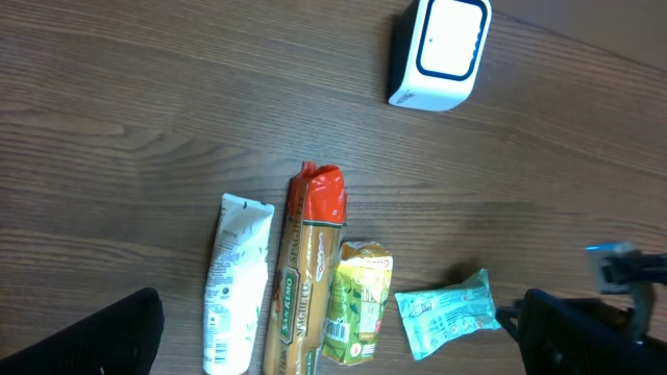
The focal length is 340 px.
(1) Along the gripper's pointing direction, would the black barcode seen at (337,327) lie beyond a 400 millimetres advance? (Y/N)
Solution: N.
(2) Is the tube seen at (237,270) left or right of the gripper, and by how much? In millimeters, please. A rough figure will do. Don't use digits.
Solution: One hundred two millimetres to the left.
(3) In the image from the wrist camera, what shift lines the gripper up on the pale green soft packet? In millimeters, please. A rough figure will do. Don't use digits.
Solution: One hundred forty-two millimetres to the right; two hundred sixty-three millimetres down.
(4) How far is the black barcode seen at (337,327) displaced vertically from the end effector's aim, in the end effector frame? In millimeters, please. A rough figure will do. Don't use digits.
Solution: Two hundred thirty-two millimetres down.
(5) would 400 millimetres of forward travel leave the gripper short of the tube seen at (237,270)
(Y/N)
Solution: N.
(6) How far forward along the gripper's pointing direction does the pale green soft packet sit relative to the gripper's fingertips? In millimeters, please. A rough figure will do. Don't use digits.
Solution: Two hundred forty-nine millimetres.
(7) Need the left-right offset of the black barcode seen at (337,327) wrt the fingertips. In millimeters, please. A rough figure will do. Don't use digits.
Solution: Two millimetres to the right.
